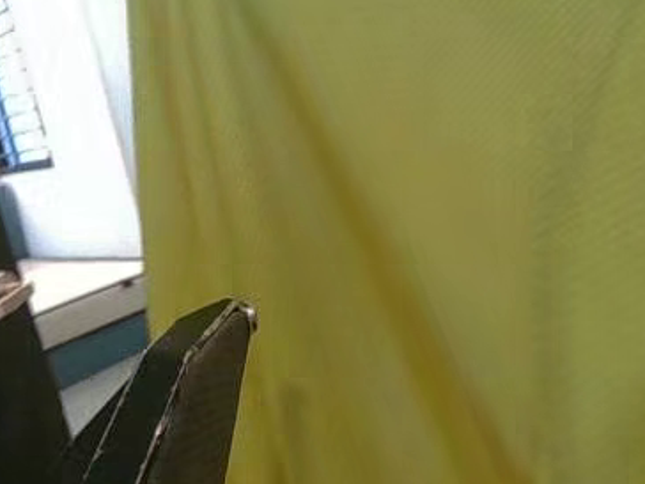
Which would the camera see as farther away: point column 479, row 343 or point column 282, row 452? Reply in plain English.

The farther one is point column 282, row 452.

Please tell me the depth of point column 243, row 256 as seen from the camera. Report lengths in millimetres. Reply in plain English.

Around 162 mm.

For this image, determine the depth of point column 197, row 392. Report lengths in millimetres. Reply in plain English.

Approximately 89 mm.

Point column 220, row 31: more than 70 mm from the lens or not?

Yep.

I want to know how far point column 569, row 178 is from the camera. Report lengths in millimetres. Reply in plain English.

Roughly 98 mm from the viewpoint.

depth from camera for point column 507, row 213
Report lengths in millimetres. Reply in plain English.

Roughly 105 mm.

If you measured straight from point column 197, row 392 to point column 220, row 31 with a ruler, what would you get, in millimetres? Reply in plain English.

I get 98 mm.

